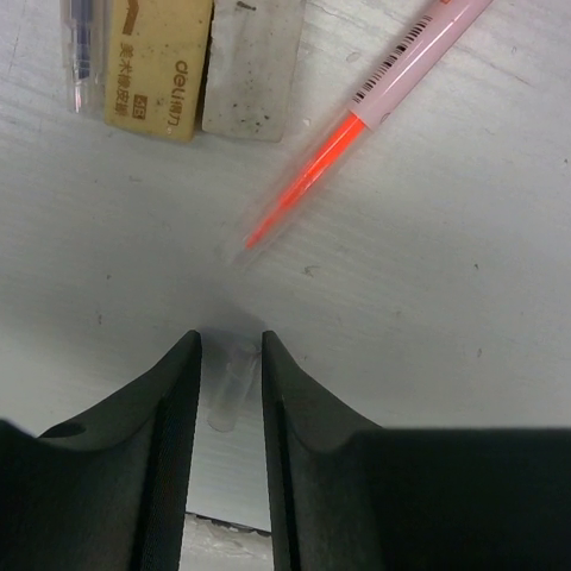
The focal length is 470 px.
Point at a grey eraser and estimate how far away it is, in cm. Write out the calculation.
Pixel: (255, 32)
Opposite edges: (209, 62), (293, 71)
Span in the image = √((293 - 209)² + (71 - 62)²) = 84 px
Actual span ≈ 2.0 cm
Depth = focal length · actual span / span in the image = 470 · 2.0 / 84 = 11.2 cm
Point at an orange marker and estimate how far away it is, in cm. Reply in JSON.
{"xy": [421, 46], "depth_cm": 10.9}
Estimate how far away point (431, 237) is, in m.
0.136
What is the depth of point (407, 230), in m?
0.135
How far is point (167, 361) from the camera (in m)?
0.120
